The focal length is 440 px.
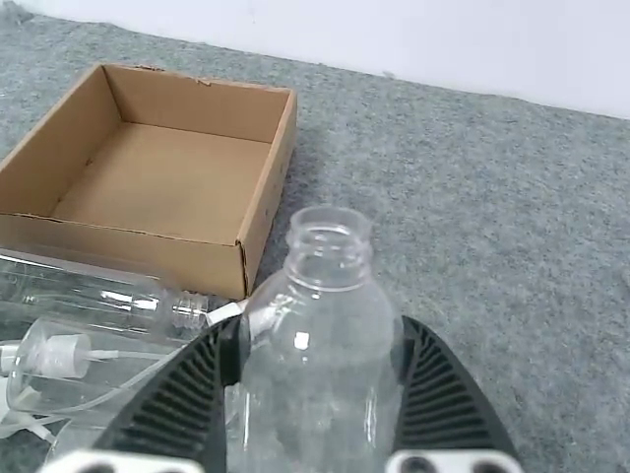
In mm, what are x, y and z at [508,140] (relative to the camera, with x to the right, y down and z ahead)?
(163, -86, 396)

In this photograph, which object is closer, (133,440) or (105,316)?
(133,440)

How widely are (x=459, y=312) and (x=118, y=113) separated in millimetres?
305

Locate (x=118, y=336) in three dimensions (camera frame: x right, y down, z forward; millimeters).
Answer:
(-112, 54, 243)

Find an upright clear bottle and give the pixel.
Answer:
(318, 379)

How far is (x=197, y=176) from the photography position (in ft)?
1.096

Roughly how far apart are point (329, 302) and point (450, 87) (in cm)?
39.2

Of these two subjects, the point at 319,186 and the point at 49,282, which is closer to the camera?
the point at 49,282

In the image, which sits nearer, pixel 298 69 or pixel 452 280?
pixel 452 280

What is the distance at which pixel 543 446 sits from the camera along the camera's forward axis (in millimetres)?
228

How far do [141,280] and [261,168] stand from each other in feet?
0.451

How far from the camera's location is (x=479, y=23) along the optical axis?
0.401 m

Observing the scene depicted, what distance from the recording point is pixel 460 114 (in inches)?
16.46

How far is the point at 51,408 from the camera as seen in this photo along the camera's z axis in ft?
0.710

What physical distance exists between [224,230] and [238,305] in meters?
0.066

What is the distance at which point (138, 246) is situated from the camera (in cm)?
24.2

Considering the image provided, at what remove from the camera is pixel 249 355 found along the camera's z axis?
119 mm

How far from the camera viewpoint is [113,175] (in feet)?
1.079
